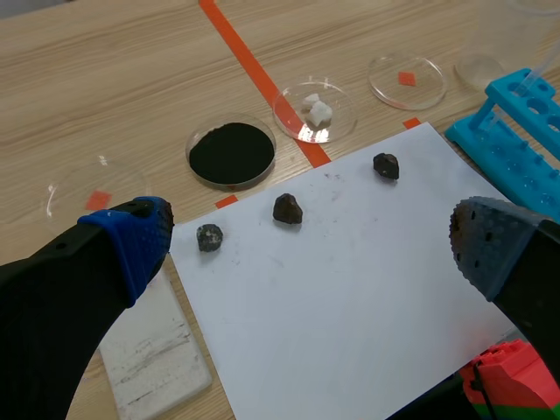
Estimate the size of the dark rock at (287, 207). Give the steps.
True size ≈ 2.6 cm
Opposite edges: (287, 193), (287, 223)
Size in the image = 223 - 193 = 30 px
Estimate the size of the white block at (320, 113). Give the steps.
True size ≈ 2.6 cm
Opposite edges: (313, 124), (327, 105)
Size in the image = sqrt((327 - 313)^2 + (124 - 105)^2) = 24 px
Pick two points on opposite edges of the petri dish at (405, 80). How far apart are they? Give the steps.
True size ≈ 9.2 cm
Opposite edges: (369, 81), (445, 81)
Size in the image = 445 - 369 = 76 px
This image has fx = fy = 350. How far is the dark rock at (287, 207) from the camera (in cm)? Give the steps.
Depth = focal length * true size / size in the image = 350 * 2.6 / 30 = 30.3 cm
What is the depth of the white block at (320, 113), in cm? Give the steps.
Depth = focal length * true size / size in the image = 350 * 2.6 / 24 = 37.9 cm
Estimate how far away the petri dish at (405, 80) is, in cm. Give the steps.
Depth = focal length * true size / size in the image = 350 * 9.2 / 76 = 42.4 cm
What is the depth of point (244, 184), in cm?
32.9
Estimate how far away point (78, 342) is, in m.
0.075
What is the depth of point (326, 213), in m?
0.318
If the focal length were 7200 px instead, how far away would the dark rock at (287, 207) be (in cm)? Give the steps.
Depth = focal length * true size / size in the image = 7200 * 2.6 / 30 = 624.0 cm
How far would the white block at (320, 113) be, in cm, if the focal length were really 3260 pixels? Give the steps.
Depth = focal length * true size / size in the image = 3260 * 2.6 / 24 = 353.2 cm
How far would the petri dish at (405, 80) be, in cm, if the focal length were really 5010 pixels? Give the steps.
Depth = focal length * true size / size in the image = 5010 * 9.2 / 76 = 606.5 cm
